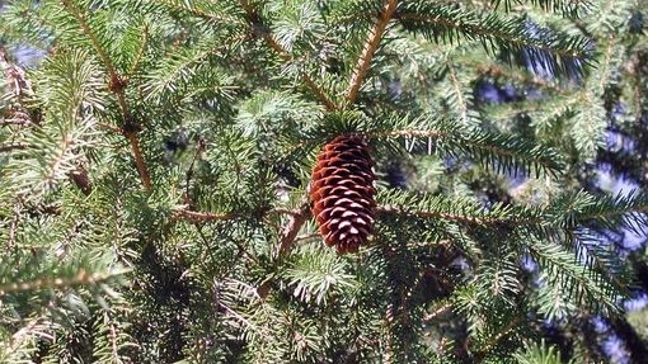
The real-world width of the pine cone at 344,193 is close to forty-eight millimetres.
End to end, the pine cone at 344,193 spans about eighty-eight millimetres.
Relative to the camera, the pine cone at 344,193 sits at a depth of nine hundred thirty-three millimetres.
